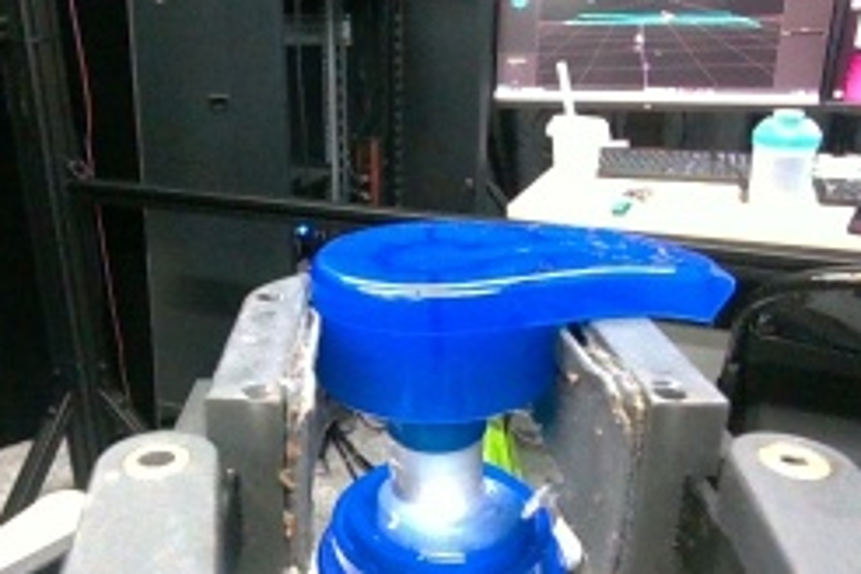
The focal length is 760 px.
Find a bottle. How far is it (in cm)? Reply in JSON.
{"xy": [785, 134], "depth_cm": 106.9}
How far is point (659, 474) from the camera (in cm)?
7.4
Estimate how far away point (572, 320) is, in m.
0.09
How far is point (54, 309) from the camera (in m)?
1.52
